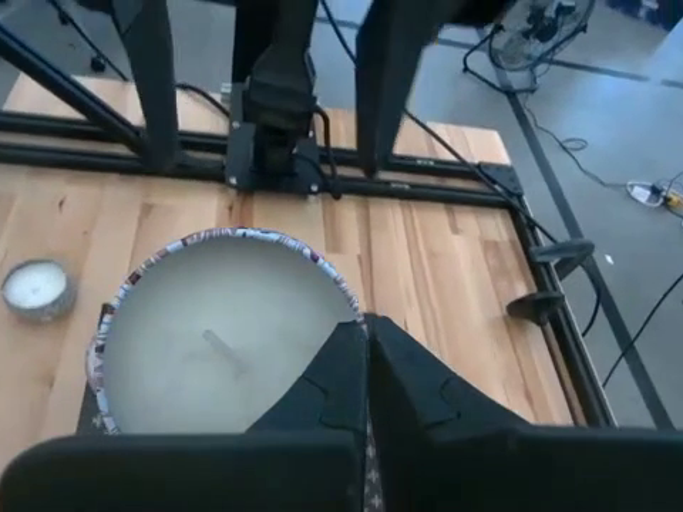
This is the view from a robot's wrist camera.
* **viewer distance to the surface at (498, 181):** 71 cm
* **the surface at (643, 67) depth value:** 309 cm
* **nearer to lens (the surface at (670, 354) / the surface at (487, 315)):** The surface at (487, 315)
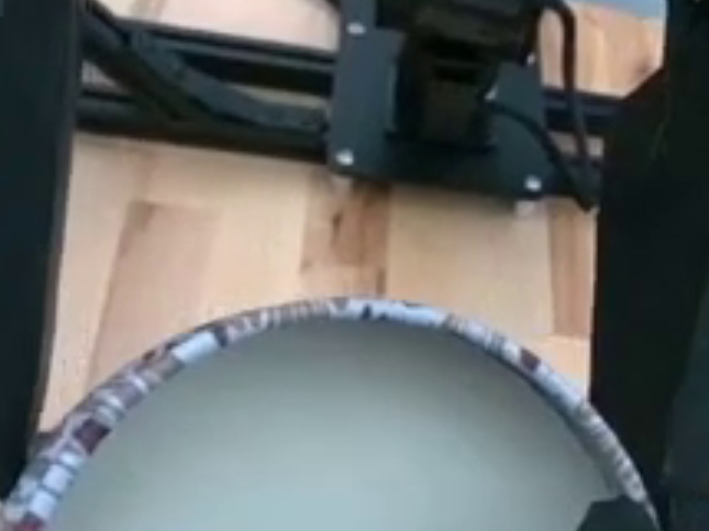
* **viewer distance to the surface at (321, 321):** 12 cm
* **the surface at (268, 506) depth value:** 12 cm
* **nearer to lens (the surface at (130, 225) / the surface at (460, 404)):** The surface at (460, 404)
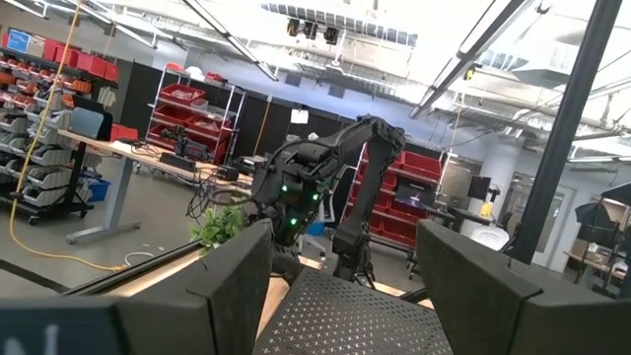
* **viewer distance to the surface at (177, 244):** 300 cm
* **the surface at (595, 100) depth value:** 371 cm
